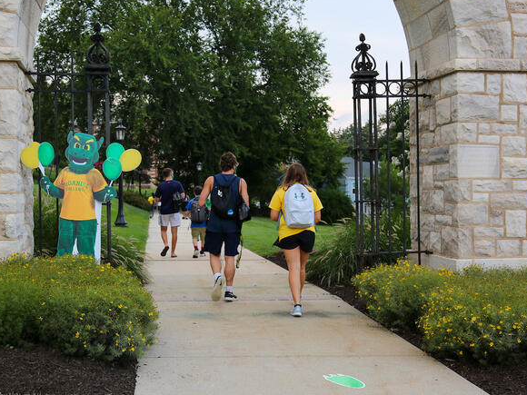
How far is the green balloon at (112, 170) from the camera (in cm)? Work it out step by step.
Edge pixels: (112, 158), (112, 180)
True size: about 25.7 cm
Size in pixels = 180 - 158 = 22 px
Focal length: about 570 px
Distance = focal length * true size / size in pixels = 570 * 25.7 / 22 = 665.9 cm
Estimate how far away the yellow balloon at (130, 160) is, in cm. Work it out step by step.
Edge pixels: (130, 148), (130, 171)
True size: about 27.2 cm
Size in pixels = 171 - 148 = 23 px
Distance = focal length * true size / size in pixels = 570 * 27.2 / 23 = 674.1 cm
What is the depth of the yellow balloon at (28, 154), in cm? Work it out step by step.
Edge pixels: (32, 141), (32, 169)
True size: about 30.8 cm
Size in pixels = 169 - 141 = 28 px
Distance = focal length * true size / size in pixels = 570 * 30.8 / 28 = 627.0 cm
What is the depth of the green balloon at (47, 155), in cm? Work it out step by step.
Edge pixels: (46, 141), (46, 166)
True size: about 28.1 cm
Size in pixels = 166 - 141 = 25 px
Distance = focal length * true size / size in pixels = 570 * 28.1 / 25 = 640.7 cm
